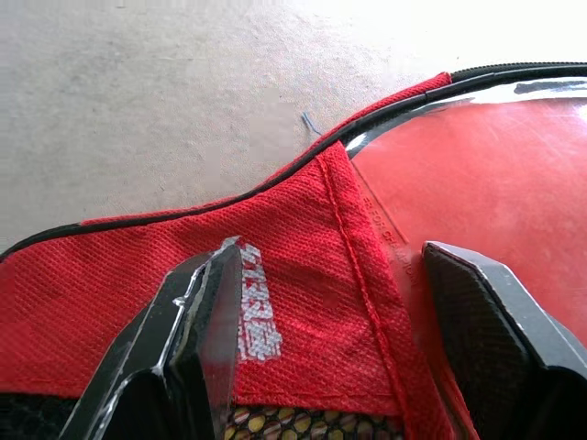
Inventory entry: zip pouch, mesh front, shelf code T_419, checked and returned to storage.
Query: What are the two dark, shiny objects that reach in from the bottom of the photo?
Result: They are the gripper's fingers.
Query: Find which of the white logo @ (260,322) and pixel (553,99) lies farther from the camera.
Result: pixel (553,99)
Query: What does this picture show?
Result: A close-up from a gripper's camera shows two dark jaws over a red fabric item with black edging, a clear plastic section and some mesh, lying on a pale grey surface.
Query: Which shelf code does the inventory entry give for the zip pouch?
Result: Shelf code T_419
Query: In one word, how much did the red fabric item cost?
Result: Unknown
